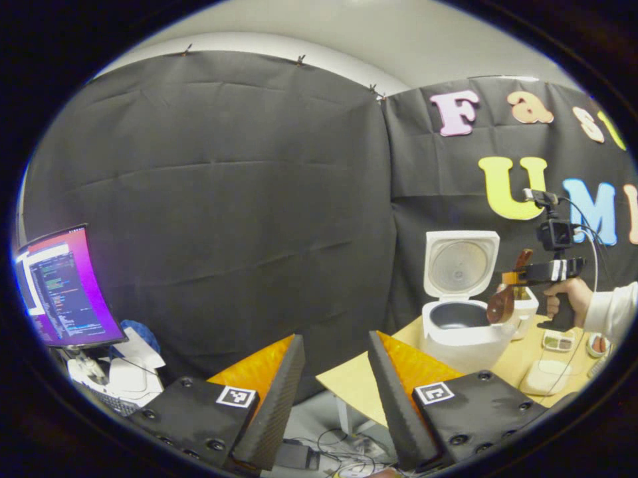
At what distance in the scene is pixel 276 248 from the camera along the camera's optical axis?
33.14 inches

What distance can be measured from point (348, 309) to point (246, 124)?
1.131 meters

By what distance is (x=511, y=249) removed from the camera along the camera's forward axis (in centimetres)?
73.3

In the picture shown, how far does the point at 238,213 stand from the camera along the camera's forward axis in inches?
29.58

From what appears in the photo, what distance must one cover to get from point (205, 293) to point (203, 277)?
7.2cm

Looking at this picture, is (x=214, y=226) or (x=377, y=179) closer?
(x=214, y=226)

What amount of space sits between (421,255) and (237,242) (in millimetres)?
1006

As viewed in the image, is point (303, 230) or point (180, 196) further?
point (303, 230)

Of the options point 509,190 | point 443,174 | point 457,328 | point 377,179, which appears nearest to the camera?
point 457,328

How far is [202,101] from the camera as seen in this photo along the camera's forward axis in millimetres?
604

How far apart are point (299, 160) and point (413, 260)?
92.2 cm

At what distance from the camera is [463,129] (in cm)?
83.1

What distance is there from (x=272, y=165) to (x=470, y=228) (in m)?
1.034

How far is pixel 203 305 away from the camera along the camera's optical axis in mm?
677

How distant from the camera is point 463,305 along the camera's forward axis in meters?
0.604

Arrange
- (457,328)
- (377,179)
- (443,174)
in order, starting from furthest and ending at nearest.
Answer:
(377,179) → (443,174) → (457,328)

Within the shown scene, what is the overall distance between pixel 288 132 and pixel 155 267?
2.713 feet

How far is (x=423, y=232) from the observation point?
1145 millimetres

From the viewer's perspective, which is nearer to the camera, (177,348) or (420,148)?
(177,348)

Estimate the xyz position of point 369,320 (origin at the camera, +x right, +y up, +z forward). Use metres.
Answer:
(0.303, -0.560, 1.174)

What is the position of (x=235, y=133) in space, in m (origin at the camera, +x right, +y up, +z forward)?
(-0.342, 0.484, 0.712)

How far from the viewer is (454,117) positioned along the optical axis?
84.9 cm

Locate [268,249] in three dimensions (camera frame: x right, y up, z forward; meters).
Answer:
(-0.199, -0.049, 0.824)
